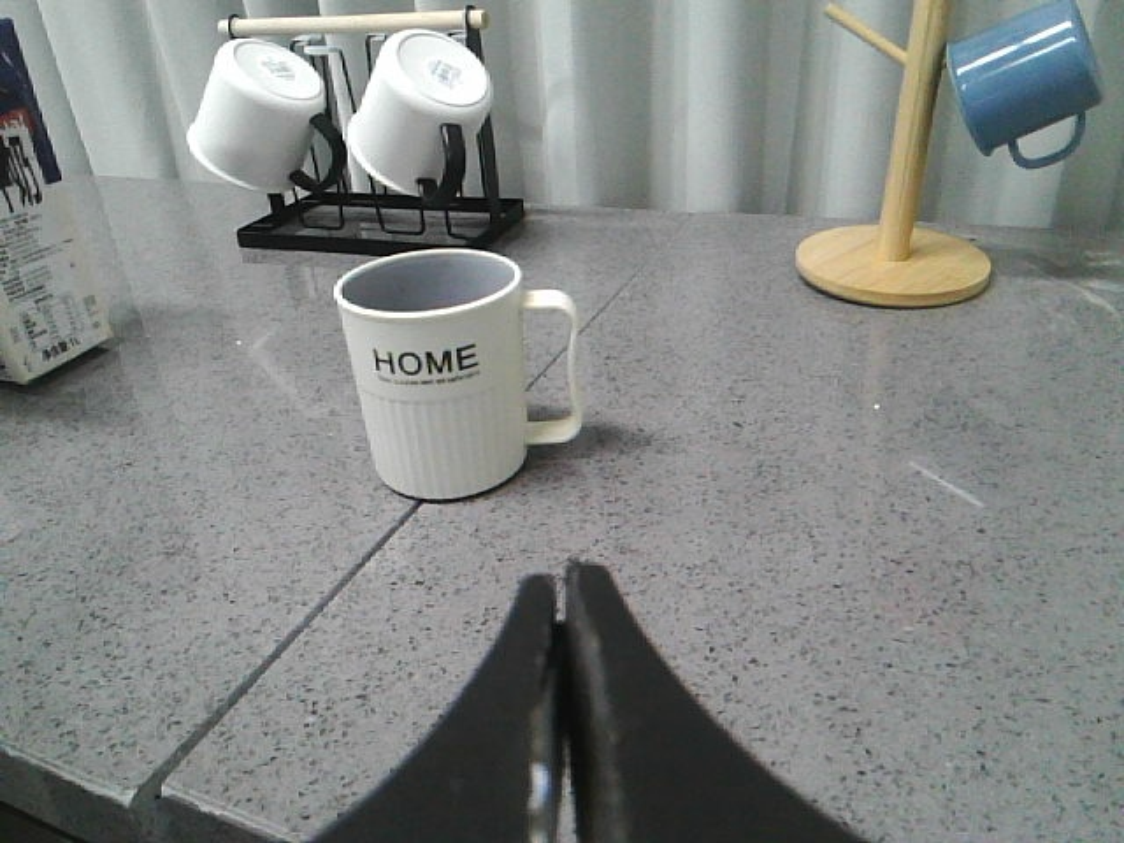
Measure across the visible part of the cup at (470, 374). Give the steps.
Actual span ≈ 11.4 cm
Edge pixels: (441, 250), (497, 484)
Span in the image = √((497 - 441)² + (484 - 250)²) = 241 px
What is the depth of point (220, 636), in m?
0.33
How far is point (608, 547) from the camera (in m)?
0.36
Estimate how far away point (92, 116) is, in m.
1.02
